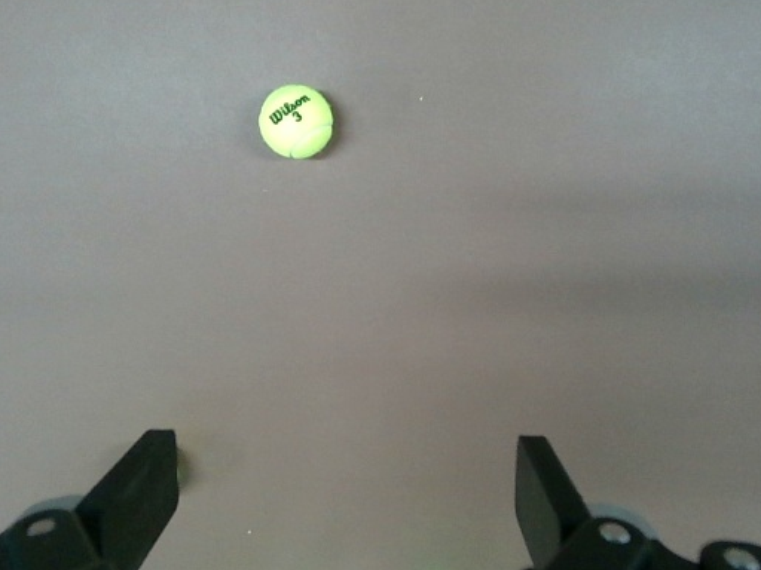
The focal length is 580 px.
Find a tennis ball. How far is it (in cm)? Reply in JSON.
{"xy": [295, 123], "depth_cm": 52.2}
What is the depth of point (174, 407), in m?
0.639
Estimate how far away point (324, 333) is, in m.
0.620
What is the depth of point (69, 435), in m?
0.648
